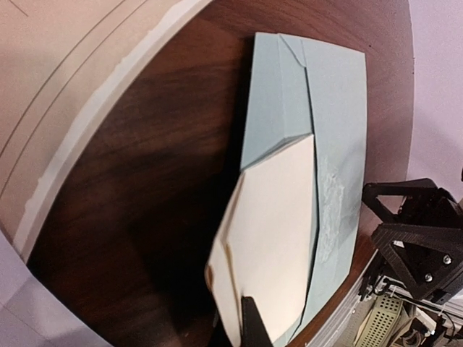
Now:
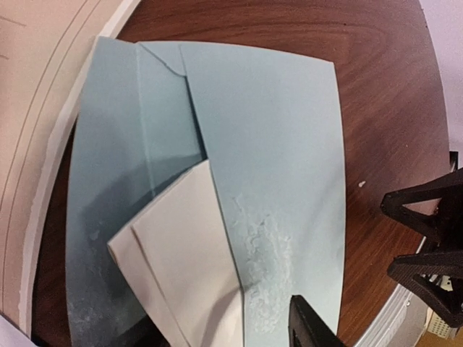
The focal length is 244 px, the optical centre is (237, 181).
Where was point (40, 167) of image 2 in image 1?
[149, 28]
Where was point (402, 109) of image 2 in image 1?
[387, 131]
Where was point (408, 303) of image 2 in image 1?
[353, 310]
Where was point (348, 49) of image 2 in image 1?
[368, 66]
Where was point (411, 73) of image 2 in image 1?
[397, 105]
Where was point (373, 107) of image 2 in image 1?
[372, 119]
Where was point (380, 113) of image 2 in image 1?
[375, 126]
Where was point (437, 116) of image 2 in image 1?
[404, 149]
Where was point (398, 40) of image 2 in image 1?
[395, 74]
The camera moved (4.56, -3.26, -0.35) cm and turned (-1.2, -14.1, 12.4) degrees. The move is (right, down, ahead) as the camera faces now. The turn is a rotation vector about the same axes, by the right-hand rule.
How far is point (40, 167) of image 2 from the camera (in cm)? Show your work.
Match in image 1: (149, 28)
Lens distortion: too large to triangulate
Estimated depth ≈ 6.1 cm
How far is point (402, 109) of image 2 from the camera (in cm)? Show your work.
Match in image 1: (387, 131)
Lens distortion: too large to triangulate
Estimated depth ≈ 19.4 cm
